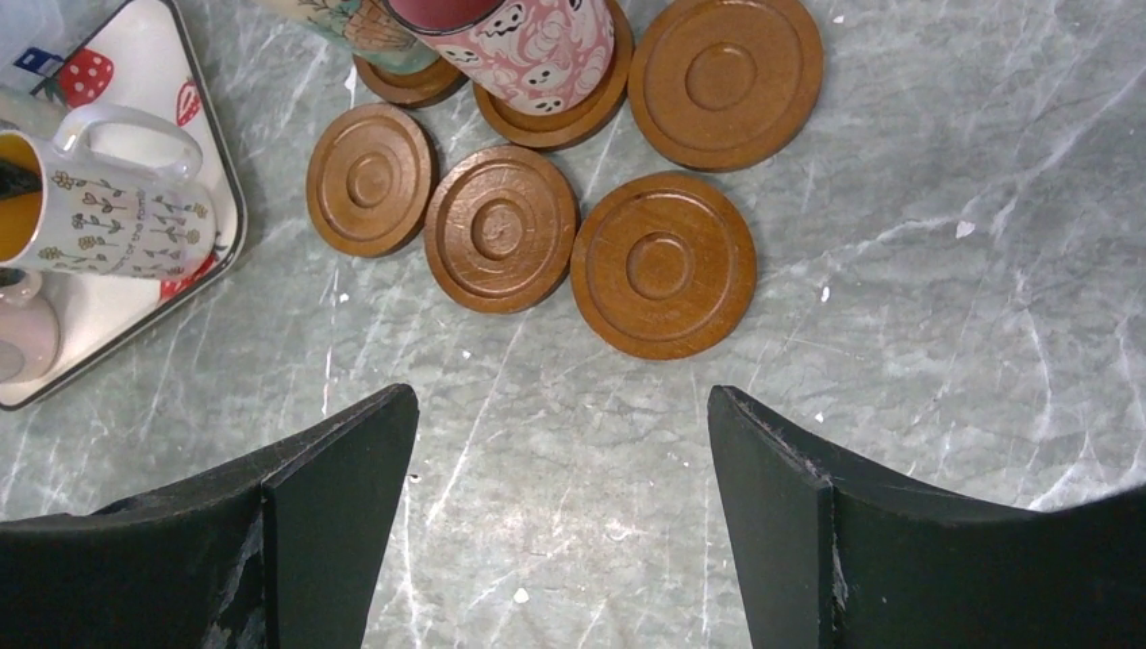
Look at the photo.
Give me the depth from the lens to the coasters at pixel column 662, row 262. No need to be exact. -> About 35 cm.
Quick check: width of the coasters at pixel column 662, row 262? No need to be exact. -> About 11 cm.
